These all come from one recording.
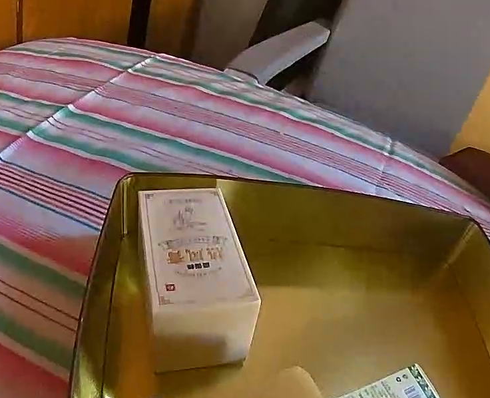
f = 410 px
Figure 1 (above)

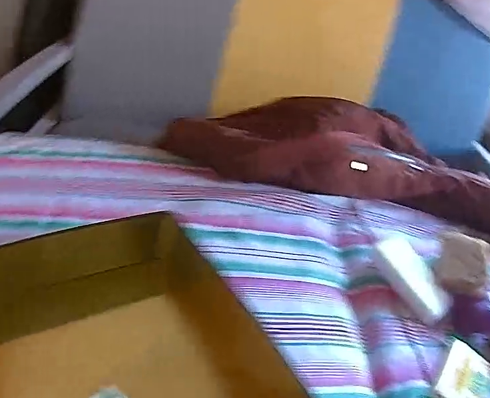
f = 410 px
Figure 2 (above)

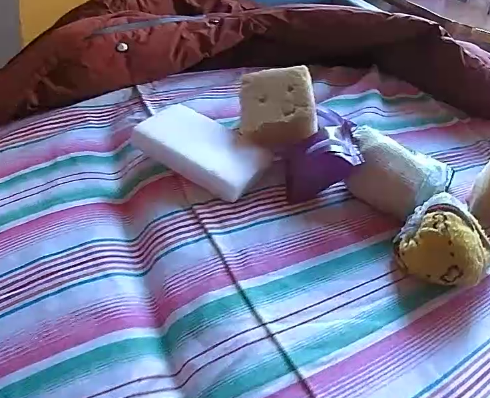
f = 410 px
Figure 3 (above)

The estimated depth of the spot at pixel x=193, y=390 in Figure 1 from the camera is 20 cm.
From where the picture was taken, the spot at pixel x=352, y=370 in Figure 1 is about 22 cm away.
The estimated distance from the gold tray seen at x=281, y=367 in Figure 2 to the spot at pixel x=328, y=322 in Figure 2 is 11 cm.
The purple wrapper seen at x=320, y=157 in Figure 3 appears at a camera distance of 29 cm.
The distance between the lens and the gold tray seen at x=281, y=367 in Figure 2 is 23 cm.
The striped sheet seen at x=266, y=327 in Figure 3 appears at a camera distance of 21 cm.
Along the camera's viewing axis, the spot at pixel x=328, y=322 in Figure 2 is 34 cm out.
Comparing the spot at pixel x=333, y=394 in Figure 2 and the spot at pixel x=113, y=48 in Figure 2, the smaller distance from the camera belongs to the spot at pixel x=333, y=394 in Figure 2.
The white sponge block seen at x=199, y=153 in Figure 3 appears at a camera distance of 29 cm.
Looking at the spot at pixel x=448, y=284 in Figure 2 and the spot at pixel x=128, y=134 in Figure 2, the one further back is the spot at pixel x=128, y=134 in Figure 2.
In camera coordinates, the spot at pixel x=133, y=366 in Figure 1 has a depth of 20 cm.
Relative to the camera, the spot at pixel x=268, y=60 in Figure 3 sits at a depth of 49 cm.
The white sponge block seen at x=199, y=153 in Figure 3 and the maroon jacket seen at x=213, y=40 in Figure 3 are 21 cm apart.
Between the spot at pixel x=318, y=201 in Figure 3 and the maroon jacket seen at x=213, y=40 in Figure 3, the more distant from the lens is the maroon jacket seen at x=213, y=40 in Figure 3.
